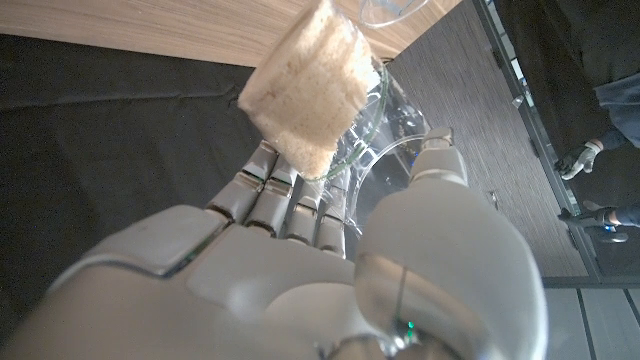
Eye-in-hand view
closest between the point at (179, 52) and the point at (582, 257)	The point at (179, 52).
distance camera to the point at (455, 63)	155 centimetres.
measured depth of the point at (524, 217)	162 centimetres.
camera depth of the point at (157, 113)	42 centimetres.
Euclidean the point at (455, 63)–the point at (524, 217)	114 centimetres.
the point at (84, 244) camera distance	32 centimetres.
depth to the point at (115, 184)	36 centimetres.
